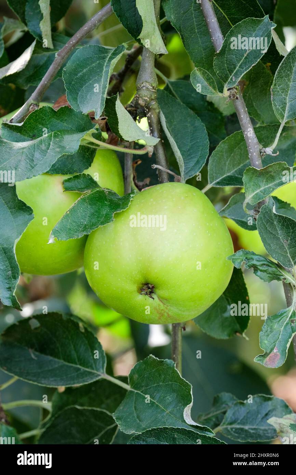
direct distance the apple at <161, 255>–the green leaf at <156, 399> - 9.1 cm
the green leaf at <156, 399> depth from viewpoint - 42.8 cm
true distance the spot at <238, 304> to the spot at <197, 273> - 9.9 cm
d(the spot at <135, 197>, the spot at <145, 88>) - 7.4 cm
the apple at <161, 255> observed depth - 39.5 cm
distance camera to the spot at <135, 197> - 41.7 cm
